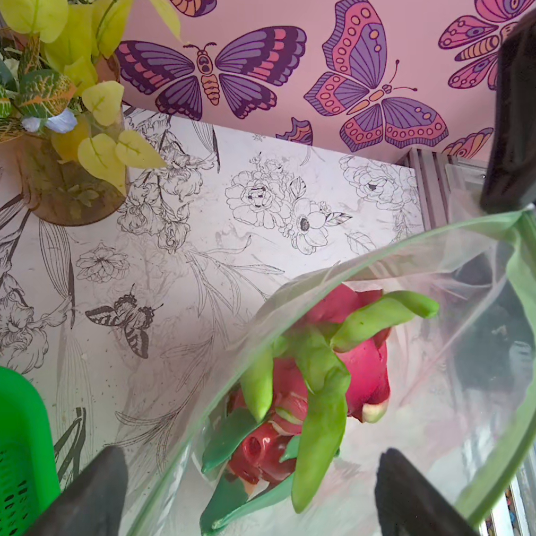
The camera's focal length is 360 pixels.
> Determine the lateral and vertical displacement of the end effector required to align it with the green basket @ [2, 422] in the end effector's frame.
left 229 mm, down 179 mm
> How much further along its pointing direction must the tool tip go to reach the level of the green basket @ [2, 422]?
169 mm
